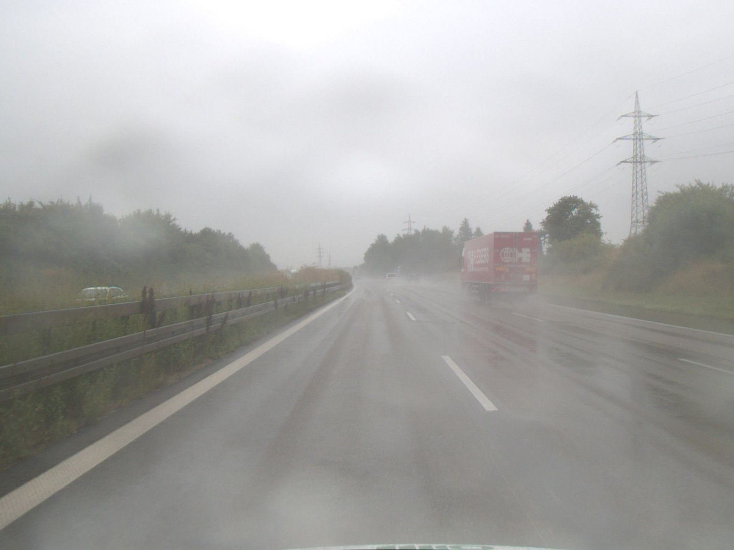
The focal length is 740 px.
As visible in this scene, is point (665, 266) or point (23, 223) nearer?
point (665, 266)

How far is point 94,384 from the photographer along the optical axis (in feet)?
29.0

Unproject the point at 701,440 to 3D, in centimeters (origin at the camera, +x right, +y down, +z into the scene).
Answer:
(320, 151, 699)

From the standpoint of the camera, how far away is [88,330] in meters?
9.01

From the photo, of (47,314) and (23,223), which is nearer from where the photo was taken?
(47,314)

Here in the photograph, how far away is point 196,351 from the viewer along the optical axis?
1328 centimetres

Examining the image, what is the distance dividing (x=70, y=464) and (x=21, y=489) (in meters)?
0.62

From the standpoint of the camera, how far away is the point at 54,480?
568 centimetres

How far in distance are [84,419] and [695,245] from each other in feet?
141

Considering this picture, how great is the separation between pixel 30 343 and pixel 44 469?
7.08ft

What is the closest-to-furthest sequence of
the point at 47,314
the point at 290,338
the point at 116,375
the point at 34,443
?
the point at 34,443
the point at 47,314
the point at 116,375
the point at 290,338

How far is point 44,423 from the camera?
7.15m

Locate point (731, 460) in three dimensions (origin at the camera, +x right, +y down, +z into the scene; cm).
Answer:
(309, 151, 618)

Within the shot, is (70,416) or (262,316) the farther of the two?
(262,316)

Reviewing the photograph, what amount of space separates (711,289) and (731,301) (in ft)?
11.7

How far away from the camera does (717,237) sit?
4353 cm

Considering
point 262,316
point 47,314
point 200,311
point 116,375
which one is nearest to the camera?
point 47,314

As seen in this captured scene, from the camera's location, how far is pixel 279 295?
26293 mm

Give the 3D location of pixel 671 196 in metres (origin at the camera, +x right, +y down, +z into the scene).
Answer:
(20.55, -5.07, 49.21)

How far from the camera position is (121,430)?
7.25 m

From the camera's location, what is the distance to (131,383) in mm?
10058

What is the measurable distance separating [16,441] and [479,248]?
37.4 meters

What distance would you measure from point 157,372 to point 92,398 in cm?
180
